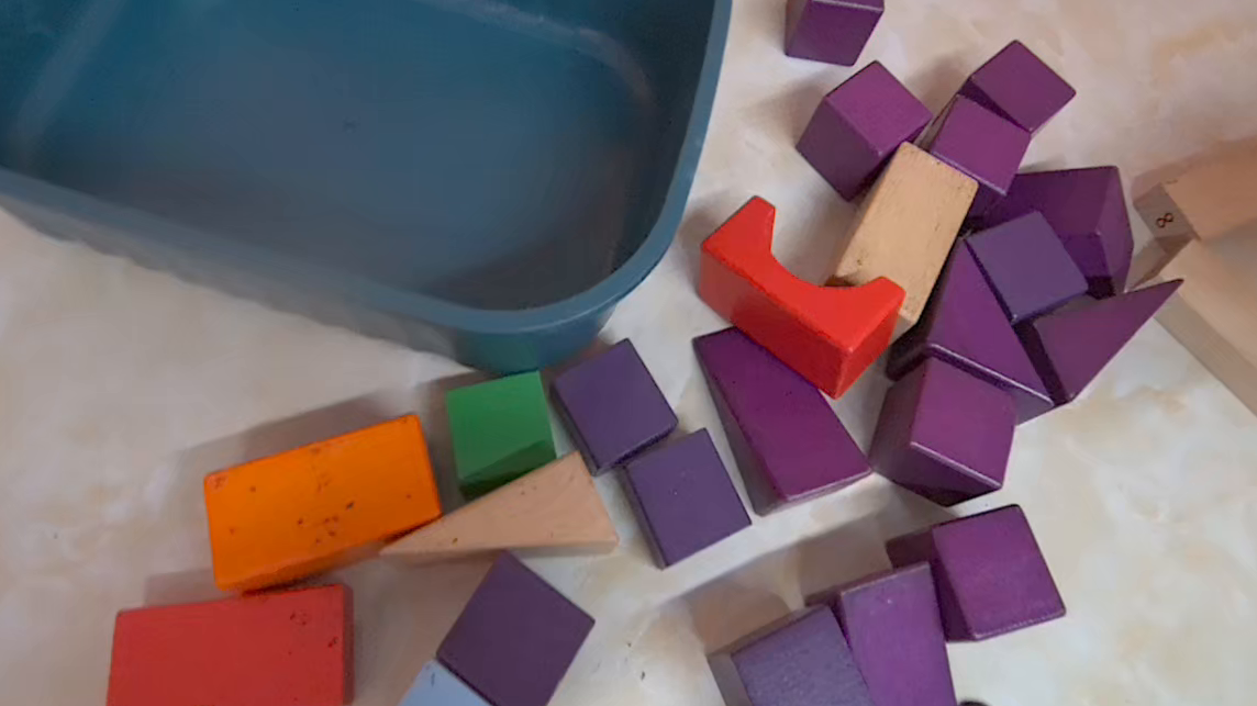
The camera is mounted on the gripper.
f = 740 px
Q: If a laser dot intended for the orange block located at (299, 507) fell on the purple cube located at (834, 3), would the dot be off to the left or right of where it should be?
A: Right
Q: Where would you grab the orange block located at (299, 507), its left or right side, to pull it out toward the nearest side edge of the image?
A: Left
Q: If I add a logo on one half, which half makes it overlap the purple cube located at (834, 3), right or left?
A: Right
